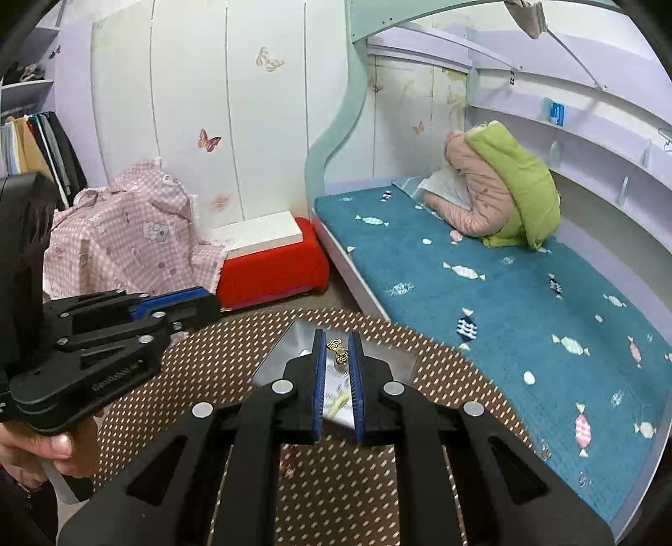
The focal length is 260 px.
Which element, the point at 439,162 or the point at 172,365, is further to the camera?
the point at 439,162

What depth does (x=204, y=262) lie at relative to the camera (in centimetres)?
109.1

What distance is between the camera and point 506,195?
89.2 centimetres

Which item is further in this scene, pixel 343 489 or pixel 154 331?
pixel 343 489

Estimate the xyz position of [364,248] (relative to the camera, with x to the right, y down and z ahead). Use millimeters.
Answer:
(118, -101, 1036)

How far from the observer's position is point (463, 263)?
3.070 ft

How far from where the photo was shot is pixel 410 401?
7.1 centimetres

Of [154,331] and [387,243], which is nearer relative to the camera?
[154,331]

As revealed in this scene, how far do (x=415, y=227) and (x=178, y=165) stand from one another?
4.053 feet

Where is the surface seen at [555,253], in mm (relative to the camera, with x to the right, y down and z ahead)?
(1132, -104, 970)

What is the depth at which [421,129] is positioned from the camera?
1.400m

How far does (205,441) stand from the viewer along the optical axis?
5.1 cm

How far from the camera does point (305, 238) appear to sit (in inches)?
49.78

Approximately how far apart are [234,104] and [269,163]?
381mm

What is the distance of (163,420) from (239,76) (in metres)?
1.365

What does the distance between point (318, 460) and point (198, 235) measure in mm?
1142

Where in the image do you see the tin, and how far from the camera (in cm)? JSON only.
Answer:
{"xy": [293, 349], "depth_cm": 26.0}

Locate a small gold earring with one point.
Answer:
(338, 350)

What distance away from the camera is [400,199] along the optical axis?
4.631ft
